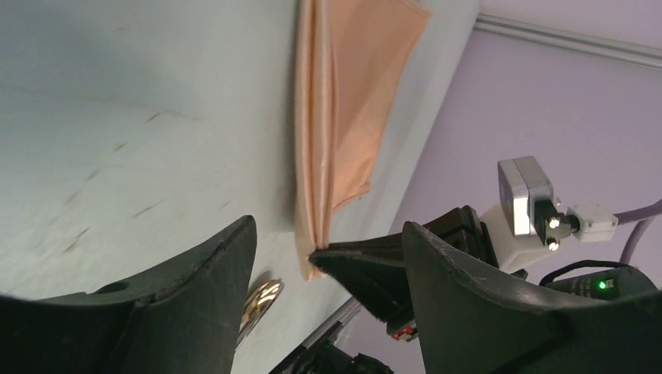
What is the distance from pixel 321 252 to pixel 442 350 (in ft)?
0.566

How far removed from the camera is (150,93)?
0.143m

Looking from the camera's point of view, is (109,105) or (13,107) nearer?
(13,107)

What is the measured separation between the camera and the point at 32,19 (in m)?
0.101

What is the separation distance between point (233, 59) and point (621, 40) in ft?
2.702

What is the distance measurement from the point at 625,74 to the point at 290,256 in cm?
80.1

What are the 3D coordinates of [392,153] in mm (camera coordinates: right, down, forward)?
(99, -59, 556)

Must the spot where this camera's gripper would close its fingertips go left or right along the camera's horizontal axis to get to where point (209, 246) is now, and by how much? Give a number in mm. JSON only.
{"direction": "left", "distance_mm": 38}

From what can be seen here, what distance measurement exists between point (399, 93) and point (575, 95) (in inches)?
20.70

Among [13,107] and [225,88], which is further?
[225,88]

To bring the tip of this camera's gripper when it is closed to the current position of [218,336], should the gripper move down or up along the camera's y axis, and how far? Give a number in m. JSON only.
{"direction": "down", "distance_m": 0.027}

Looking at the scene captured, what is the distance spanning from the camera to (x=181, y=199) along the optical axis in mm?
183

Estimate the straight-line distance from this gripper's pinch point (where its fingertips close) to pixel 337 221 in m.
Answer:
0.300

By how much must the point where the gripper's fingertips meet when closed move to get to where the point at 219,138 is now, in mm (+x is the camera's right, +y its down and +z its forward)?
(-63, -46, 41)

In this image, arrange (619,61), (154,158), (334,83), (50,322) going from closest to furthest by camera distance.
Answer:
1. (50,322)
2. (154,158)
3. (334,83)
4. (619,61)

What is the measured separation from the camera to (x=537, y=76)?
0.760 meters

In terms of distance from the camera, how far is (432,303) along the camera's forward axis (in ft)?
0.350

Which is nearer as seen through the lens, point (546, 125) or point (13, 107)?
point (13, 107)

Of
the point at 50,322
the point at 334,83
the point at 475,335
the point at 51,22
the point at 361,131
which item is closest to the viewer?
the point at 50,322

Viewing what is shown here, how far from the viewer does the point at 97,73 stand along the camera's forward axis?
121 millimetres

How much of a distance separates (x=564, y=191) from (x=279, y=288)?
694mm

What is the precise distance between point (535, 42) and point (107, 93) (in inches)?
35.02

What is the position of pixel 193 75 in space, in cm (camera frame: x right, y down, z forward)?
(-6.6, -5.4, 15.9)

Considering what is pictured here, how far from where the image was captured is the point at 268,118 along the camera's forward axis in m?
0.222

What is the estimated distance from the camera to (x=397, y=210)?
883 millimetres

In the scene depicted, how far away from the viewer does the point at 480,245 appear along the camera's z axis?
0.765 feet

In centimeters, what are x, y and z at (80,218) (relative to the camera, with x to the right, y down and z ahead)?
(-10.4, 1.2, 13.8)
